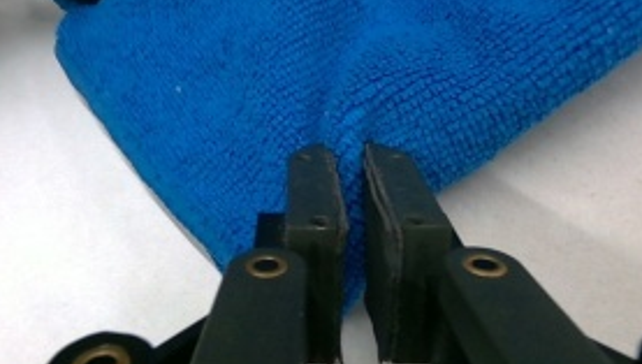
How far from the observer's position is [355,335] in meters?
0.102

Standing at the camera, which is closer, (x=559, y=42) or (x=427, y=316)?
(x=427, y=316)

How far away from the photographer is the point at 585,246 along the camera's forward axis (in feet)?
0.351

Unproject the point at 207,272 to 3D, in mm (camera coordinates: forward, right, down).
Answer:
(122, -27, 22)

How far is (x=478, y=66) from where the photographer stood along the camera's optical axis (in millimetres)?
97

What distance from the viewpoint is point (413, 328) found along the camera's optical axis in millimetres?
74

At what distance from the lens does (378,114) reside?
96 millimetres

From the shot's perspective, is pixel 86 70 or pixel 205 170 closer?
pixel 205 170

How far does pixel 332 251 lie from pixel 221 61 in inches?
2.97

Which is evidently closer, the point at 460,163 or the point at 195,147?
the point at 460,163

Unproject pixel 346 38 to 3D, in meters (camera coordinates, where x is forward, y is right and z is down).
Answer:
(0.117, 0.006, -0.034)

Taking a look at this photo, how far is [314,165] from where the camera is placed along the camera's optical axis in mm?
88

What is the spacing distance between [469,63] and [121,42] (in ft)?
0.342

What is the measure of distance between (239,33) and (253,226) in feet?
0.191

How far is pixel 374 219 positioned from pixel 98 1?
0.434 feet

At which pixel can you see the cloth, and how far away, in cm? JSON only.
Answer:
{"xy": [416, 3], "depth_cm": 11.3}

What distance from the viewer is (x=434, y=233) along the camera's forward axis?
70mm

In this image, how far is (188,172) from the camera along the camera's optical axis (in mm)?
113
